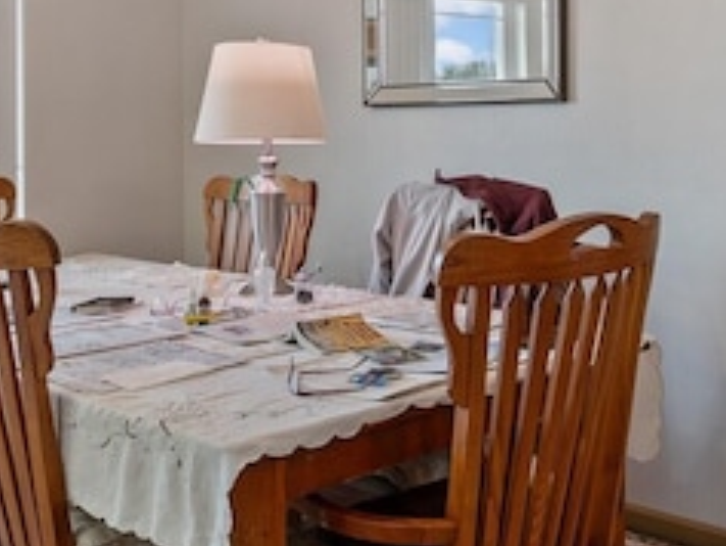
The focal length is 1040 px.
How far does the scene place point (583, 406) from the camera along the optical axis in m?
1.73

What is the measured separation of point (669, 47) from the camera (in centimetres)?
294

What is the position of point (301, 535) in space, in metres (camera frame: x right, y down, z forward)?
(-0.10, 0.46, 1.96)

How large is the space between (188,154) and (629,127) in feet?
7.35

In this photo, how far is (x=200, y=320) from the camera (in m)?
2.47

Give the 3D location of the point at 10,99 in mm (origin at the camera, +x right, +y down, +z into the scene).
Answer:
(-1377, -692, 4153)

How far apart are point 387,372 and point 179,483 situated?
0.47 m

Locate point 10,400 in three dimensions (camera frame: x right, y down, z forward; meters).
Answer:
(-0.58, 0.20, 1.81)

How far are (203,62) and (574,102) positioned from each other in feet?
6.37

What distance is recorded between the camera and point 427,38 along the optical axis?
360 centimetres

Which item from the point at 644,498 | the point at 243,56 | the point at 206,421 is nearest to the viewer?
the point at 206,421

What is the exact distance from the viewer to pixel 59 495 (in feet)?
6.01

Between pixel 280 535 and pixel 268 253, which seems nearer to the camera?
pixel 280 535

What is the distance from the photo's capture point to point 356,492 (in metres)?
2.19

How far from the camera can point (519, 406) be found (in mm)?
1636

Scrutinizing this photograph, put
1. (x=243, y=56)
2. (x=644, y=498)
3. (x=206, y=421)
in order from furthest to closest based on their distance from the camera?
(x=644, y=498) > (x=243, y=56) > (x=206, y=421)

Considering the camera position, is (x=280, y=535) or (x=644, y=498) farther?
(x=644, y=498)

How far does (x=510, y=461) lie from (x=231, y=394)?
507mm

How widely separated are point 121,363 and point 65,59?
2.52 m

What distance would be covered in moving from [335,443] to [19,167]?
287 centimetres

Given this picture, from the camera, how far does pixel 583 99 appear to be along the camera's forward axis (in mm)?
3177

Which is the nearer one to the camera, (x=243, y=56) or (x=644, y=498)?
(x=243, y=56)

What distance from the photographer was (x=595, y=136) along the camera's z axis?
3.16 meters
